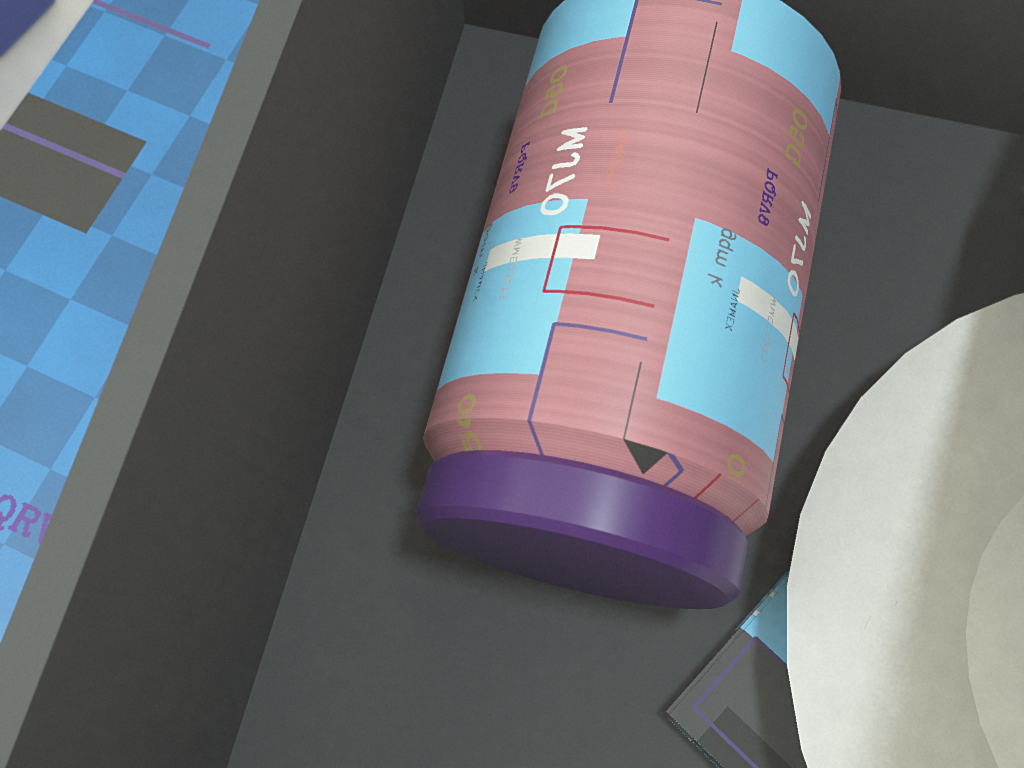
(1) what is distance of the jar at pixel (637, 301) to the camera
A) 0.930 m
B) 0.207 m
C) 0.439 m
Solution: B
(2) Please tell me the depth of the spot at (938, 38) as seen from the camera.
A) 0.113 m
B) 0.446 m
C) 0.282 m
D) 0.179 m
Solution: C
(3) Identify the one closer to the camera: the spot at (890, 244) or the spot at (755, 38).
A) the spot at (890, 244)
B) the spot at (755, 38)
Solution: B
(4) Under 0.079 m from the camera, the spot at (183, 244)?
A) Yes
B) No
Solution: B
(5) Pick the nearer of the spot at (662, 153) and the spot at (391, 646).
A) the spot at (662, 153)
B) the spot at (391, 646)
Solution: A
